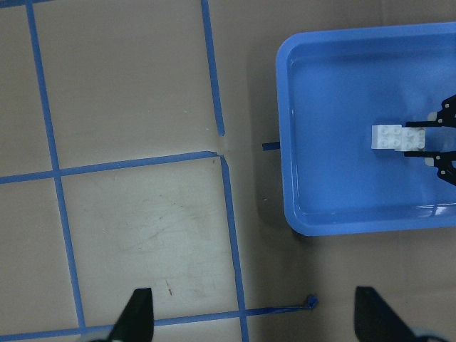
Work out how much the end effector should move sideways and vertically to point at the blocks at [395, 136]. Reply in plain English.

Just 209 mm right and 75 mm up.

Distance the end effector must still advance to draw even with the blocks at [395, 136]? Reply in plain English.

289 mm ahead.

